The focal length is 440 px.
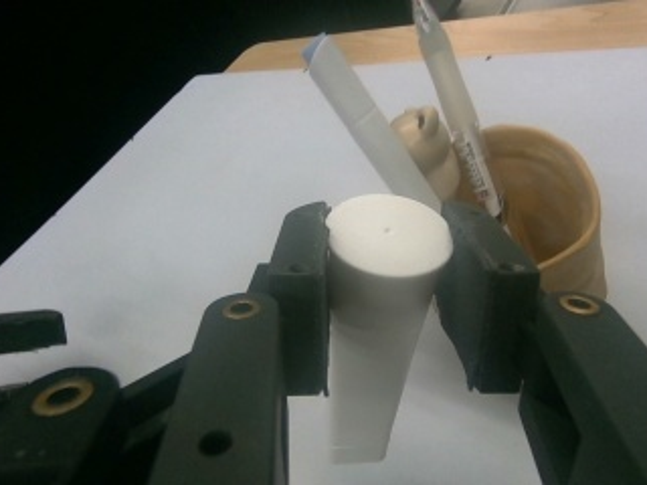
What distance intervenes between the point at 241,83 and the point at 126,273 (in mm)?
269

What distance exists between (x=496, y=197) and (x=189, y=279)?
0.233 m

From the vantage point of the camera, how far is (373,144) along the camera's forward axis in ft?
0.483

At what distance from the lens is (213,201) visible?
1.248ft

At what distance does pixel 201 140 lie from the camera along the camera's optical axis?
46.6cm

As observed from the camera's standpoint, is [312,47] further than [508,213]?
No

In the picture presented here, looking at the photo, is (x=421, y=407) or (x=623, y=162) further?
(x=623, y=162)

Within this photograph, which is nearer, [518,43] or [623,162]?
[623,162]

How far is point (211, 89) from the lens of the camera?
0.546 meters

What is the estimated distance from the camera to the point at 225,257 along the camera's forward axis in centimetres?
32.4

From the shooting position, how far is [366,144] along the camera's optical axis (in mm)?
148

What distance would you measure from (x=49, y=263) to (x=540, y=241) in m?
0.429

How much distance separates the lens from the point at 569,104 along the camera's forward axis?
0.898 feet

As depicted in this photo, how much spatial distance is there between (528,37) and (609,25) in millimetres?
62

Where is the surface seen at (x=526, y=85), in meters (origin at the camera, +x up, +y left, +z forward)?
(0.112, -0.145, 0.303)

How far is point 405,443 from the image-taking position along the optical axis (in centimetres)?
18.9

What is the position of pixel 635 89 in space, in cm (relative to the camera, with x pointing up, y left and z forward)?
(9.4, -19.3, 25.6)
